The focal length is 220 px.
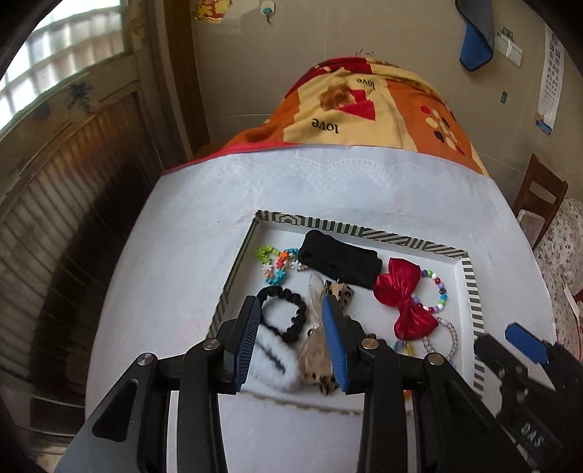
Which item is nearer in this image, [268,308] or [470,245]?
[268,308]

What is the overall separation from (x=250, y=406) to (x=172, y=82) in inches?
27.98

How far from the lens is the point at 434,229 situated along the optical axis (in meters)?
0.33

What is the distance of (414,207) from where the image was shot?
33.4 cm

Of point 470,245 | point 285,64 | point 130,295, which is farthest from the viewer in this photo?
point 285,64

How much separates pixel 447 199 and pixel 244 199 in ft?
1.20

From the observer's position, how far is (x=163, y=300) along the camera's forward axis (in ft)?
0.84

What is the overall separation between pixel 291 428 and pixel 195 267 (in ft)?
0.78

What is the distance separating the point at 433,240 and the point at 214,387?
0.38 meters

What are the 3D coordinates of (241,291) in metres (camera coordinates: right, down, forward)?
(-0.061, 0.059, 0.266)

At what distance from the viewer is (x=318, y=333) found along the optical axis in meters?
0.20

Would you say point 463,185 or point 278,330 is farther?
point 463,185

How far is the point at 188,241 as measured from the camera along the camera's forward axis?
0.31 meters

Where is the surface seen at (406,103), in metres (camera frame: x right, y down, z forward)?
(0.290, -0.355, 0.429)

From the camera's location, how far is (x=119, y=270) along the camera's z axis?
27.6 centimetres

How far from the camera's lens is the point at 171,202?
35.1 centimetres

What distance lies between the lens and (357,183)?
342 mm

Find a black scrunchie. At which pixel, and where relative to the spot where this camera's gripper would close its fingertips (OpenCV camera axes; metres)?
[282, 315], offset (-0.010, 0.050, 0.124)
